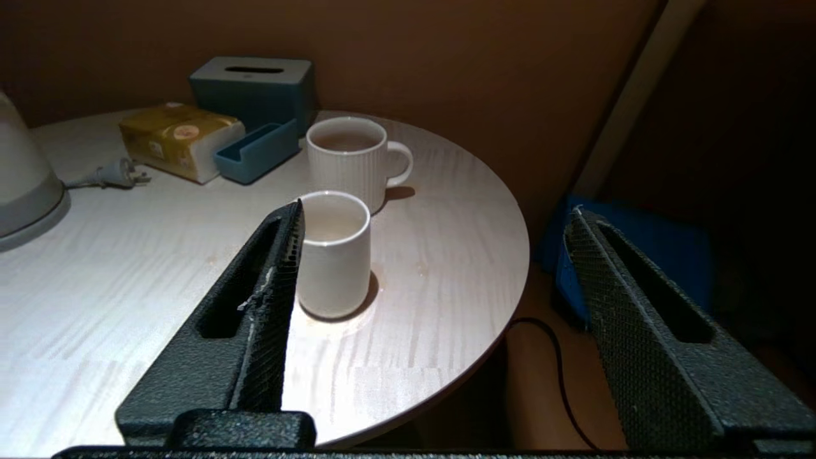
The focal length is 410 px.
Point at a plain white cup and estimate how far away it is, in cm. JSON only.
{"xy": [335, 255], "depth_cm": 32.3}
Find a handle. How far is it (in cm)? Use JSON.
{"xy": [398, 147], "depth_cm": 49.8}
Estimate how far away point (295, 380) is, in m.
0.341
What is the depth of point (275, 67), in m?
0.653
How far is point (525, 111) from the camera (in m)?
0.778
